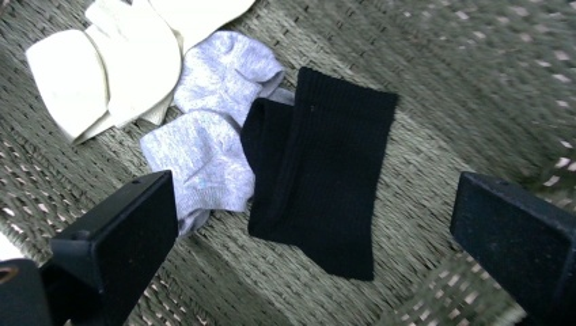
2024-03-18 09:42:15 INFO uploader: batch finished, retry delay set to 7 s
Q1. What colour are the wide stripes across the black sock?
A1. The black sock has no wide stripes; it is plain black.

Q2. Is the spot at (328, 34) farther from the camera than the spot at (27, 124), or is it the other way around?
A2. the spot at (27, 124)

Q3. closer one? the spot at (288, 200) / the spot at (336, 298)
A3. the spot at (288, 200)

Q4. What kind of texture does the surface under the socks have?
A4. A woven, basket-like texture

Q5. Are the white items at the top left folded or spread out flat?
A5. They are folded over.

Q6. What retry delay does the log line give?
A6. 7 s

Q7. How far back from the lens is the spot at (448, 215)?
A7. 7.7 in

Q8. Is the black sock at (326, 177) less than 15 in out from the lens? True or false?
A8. true

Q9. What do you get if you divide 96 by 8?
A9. Dividing 96 by 8 gives 12.

